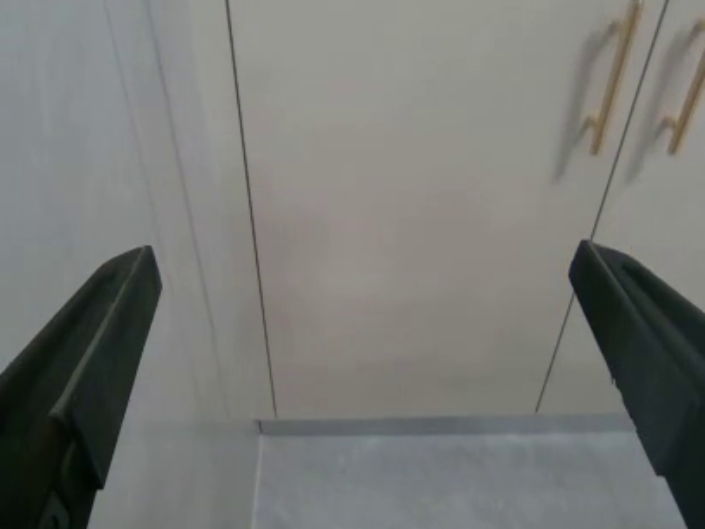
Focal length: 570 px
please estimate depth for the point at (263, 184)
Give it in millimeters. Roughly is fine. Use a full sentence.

As far as I can tell, the point at (263, 184) is 581 millimetres from the camera.

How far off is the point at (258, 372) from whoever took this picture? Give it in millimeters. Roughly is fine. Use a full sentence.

Relative to the camera, the point at (258, 372) sits at a depth of 743 millimetres.

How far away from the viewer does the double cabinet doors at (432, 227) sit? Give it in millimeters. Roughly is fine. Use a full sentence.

From where the picture was taken, the double cabinet doors at (432, 227) are about 634 millimetres away.

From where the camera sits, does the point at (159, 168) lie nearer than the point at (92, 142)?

No.

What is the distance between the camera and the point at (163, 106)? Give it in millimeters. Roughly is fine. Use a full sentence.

The camera is separated from the point at (163, 106) by 395 millimetres.

